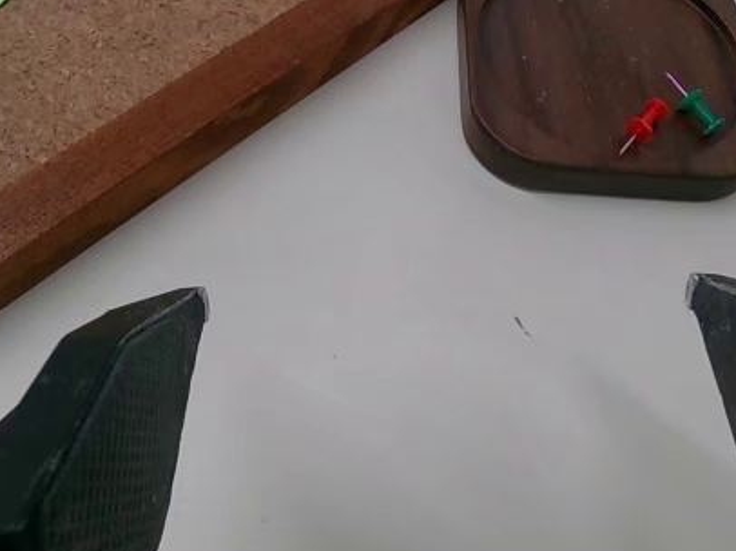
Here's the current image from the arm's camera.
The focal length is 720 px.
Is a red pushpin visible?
yes
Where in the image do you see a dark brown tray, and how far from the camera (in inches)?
x=573, y=33, 8 inches
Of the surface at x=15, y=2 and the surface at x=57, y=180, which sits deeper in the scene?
the surface at x=15, y=2
